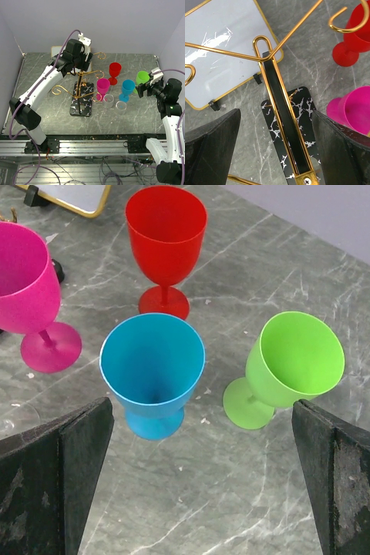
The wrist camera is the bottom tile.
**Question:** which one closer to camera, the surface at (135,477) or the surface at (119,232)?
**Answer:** The surface at (135,477) is closer to the camera.

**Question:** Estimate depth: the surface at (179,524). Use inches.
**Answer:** Roughly 13.9 inches from the viewpoint.

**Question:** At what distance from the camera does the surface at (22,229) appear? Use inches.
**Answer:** It's 11.2 inches away.

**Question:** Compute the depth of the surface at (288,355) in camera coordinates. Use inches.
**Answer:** Roughly 13.0 inches.

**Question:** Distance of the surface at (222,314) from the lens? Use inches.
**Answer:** 18.4 inches or so.

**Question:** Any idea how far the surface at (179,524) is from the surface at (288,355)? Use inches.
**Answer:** roughly 9.1 inches

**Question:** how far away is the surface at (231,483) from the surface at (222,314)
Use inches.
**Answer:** Approximately 9.7 inches.

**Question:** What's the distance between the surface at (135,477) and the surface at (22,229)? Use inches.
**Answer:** Best guess: 11.1 inches.

